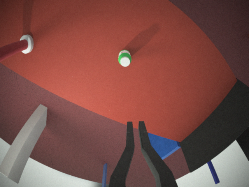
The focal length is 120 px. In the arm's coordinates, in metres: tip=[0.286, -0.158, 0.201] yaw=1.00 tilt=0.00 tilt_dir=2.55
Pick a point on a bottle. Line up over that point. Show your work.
Bottle: at (124, 58)
Spot straight below the gripper: (126, 59)
Error right in the picture ≈ -0.006 m
Error up in the picture ≈ 0.004 m
Picture right, in the arm's axes = (cos(yaw), sin(yaw)) = (cos(1.00), sin(1.00)) = (0.540, 0.841)
Picture up, in the arm's axes = (-sin(yaw), cos(yaw)) = (-0.841, 0.540)
Move = error right * picture right + error up * picture up = -0.006 * (0.540, 0.841) + 0.004 * (-0.841, 0.540) = (-0.007, -0.003) m
Goal = tip + move = (0.286, -0.158) + (-0.007, -0.003) = (0.279, -0.161) m
Distance to move = sqrt((-0.007)^2 + (-0.003)^2) = 0.008 m
Lined up already (within 0.02 m)? 0.008 < 0.02, so yes
